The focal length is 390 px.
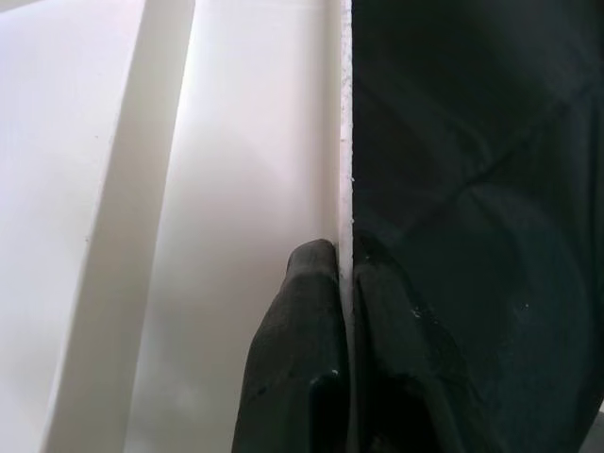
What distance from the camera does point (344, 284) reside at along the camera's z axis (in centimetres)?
7.7

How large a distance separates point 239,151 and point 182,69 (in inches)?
2.31

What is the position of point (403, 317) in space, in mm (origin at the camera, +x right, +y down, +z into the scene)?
(16, 15, 63)

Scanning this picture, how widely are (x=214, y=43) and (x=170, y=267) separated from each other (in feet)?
0.36

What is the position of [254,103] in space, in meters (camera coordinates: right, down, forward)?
(-0.022, -0.052, 0.164)

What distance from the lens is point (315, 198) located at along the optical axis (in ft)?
0.46

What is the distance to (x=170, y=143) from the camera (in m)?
0.16

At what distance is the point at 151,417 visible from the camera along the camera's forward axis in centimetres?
12.0

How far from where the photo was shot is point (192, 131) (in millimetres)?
162

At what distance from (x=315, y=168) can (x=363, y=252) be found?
7.4 centimetres

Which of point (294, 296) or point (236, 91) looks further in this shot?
point (236, 91)

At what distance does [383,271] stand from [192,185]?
0.341ft

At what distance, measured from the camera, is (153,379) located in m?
0.13

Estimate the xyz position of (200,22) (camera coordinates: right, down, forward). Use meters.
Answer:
(-0.054, -0.105, 0.199)

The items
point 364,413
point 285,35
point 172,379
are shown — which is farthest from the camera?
point 285,35

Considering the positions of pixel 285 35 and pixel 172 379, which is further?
pixel 285 35

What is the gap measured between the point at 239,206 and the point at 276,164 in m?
0.02

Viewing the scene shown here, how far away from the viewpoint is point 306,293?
69 mm

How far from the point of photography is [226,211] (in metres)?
0.15

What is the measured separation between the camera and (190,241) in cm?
14.5

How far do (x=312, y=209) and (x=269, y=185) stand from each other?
0.02 meters

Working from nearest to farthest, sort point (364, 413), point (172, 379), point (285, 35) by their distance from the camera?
point (364, 413) → point (172, 379) → point (285, 35)
